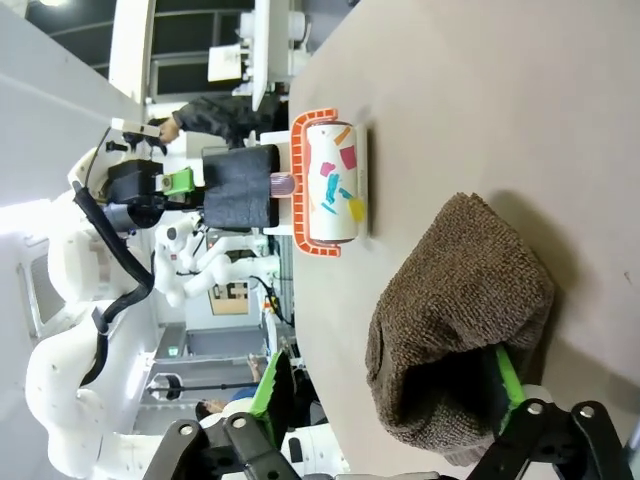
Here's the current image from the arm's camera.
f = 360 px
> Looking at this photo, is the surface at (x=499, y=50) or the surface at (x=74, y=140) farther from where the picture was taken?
The surface at (x=74, y=140).
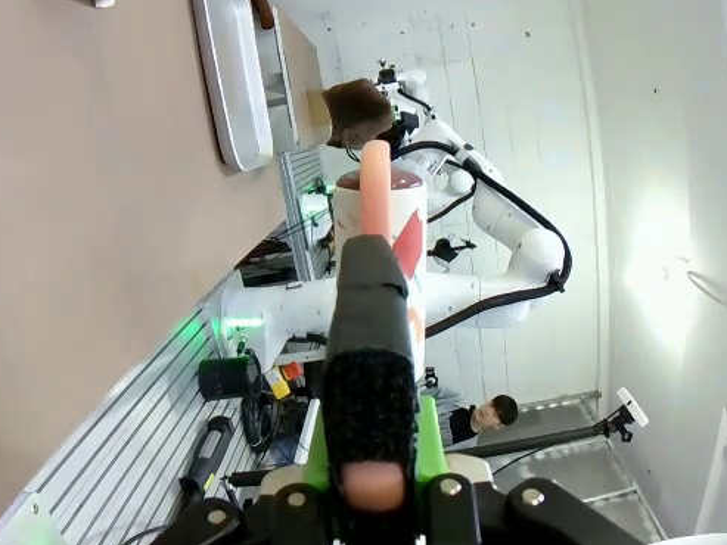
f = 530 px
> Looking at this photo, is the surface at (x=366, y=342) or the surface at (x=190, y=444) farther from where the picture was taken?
The surface at (x=190, y=444).
